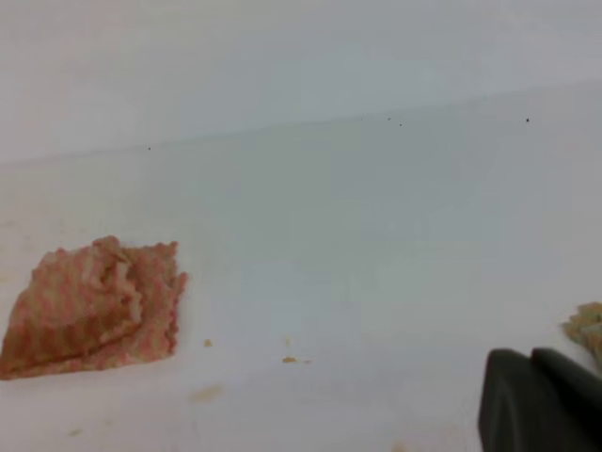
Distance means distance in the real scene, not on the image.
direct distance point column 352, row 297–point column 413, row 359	6 centimeters
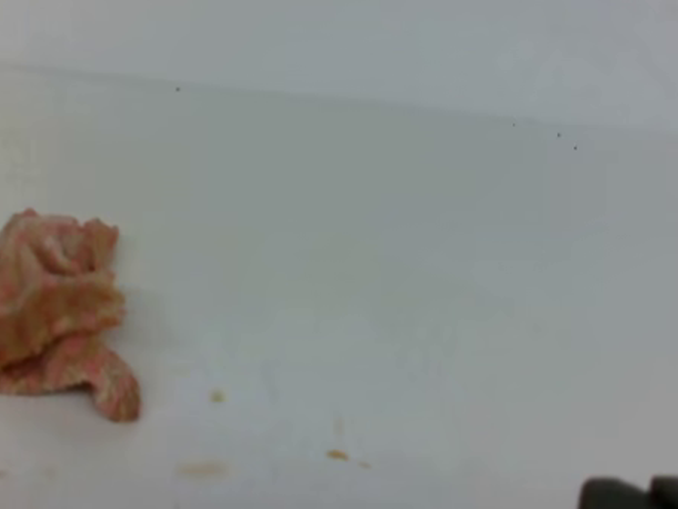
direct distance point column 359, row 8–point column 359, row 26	1 centimeter
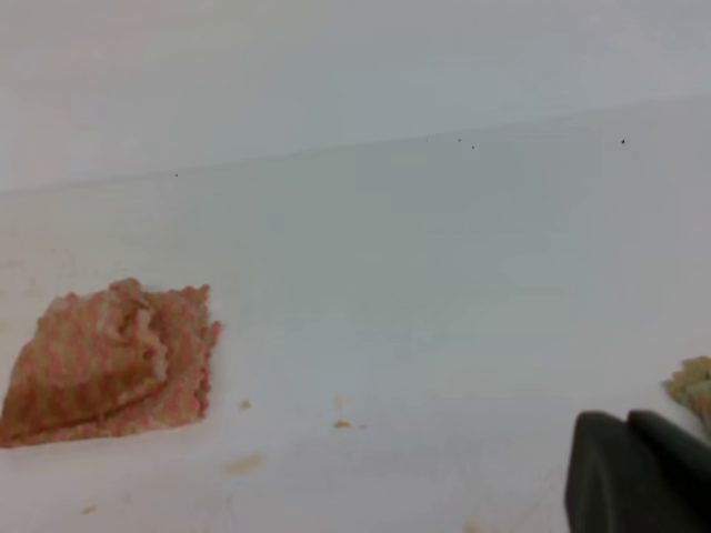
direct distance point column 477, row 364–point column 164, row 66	35 centimeters
